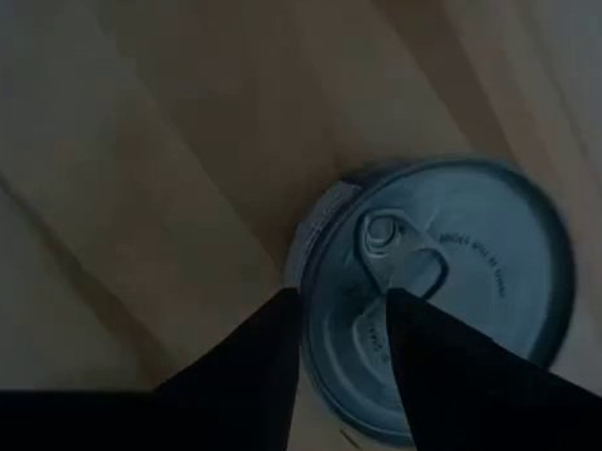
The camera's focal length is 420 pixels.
What's the range from the camera to the surface at 212,166? [cm]
12.5
Say whether the surface at 413,219 is located less than 30 centimetres from the camera that shot this.
Yep
Distance of the surface at 52,75 from the lens? [cm]
11.1
Let me know the depth of the surface at 71,203. [cm]
11.8
Please give distance of the surface at 93,167 from the surface at 52,75. [cm]
2.6
please estimate depth for the surface at 93,167
[cm]
11.7
Guess how far the surface at 538,249 is from the lens. [cm]
12.9
distance camera the surface at 63,319
[cm]
12.2
